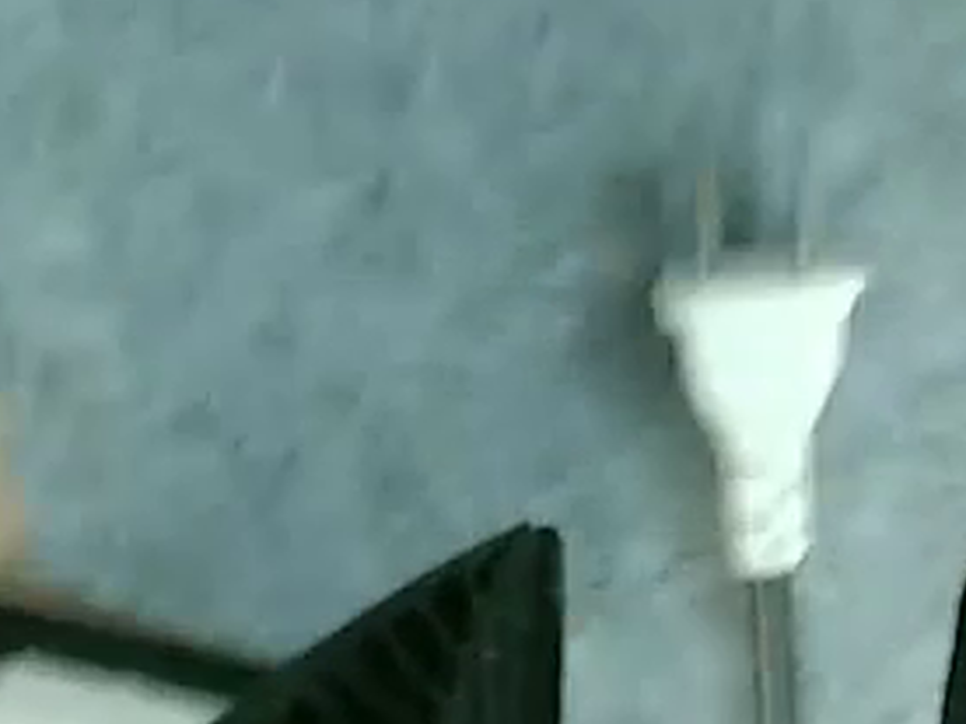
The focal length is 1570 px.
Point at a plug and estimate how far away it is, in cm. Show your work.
Location: (761, 330)
Edges: (732, 570), (762, 260)
Size in the image = √((762 − 732)² + (570 − 260)²) = 311 px
Actual size ≈ 4.1 cm
Distance from the camera = focal length × actual size / size in the image = 1570 × 4.1 / 311 = 20.7 cm
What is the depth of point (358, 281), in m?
0.192
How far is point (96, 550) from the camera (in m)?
0.196
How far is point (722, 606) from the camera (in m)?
0.207
